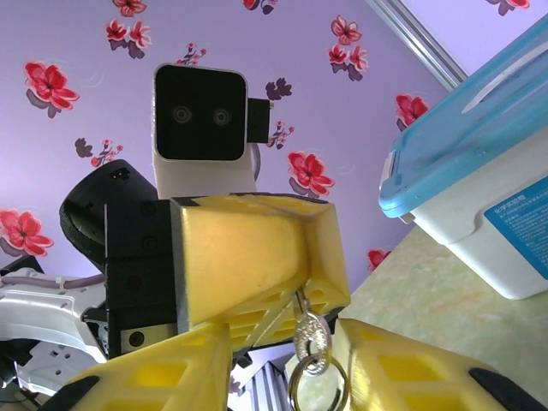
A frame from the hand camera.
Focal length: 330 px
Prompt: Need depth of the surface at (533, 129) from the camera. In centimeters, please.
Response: 24.4 centimeters.

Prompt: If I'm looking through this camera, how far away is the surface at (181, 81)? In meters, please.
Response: 0.147 meters.

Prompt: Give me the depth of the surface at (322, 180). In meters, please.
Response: 0.727 meters.

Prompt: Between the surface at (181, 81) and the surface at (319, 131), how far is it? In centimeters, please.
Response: 60.5 centimeters.

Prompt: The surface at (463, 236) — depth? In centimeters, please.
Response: 32.4 centimeters.

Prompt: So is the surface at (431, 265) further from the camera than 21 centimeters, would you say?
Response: Yes.

